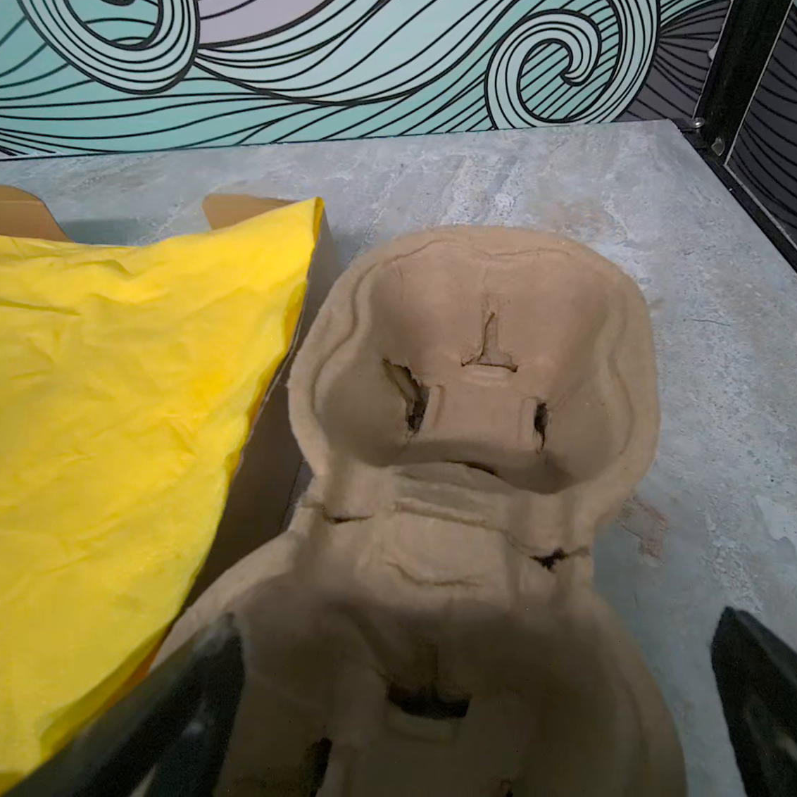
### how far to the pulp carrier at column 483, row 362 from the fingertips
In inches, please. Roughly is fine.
4

